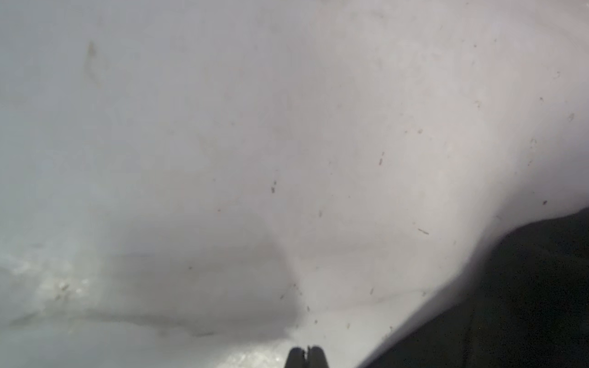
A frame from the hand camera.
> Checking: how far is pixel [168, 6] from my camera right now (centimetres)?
7.9 cm
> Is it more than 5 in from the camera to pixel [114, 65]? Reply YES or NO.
NO
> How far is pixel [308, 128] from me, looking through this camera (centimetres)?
9.5 cm
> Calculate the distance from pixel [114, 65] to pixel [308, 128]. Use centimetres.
5.2 cm
